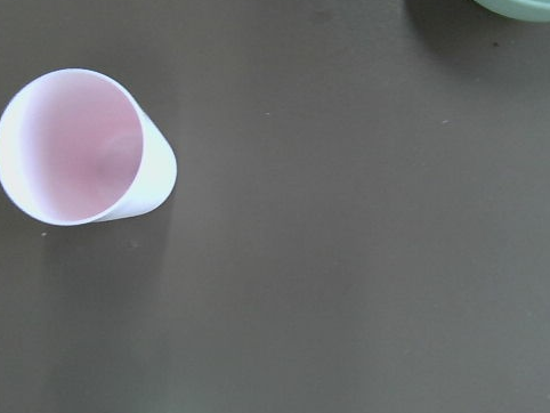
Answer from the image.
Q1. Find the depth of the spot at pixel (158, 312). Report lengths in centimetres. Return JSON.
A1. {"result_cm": 33.1}

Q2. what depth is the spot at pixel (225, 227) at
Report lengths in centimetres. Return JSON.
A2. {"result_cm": 33.1}

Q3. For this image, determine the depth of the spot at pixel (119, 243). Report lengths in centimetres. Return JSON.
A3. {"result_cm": 33.8}

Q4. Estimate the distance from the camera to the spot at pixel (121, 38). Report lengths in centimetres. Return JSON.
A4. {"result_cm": 34.9}

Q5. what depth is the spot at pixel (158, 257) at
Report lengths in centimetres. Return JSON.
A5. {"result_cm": 33.4}

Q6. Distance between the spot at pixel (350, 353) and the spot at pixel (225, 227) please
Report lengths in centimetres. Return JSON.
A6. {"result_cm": 10.8}

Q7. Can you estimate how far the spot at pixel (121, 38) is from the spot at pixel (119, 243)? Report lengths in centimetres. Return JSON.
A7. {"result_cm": 13.4}

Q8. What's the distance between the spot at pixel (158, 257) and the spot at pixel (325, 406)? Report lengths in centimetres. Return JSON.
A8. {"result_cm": 13.7}

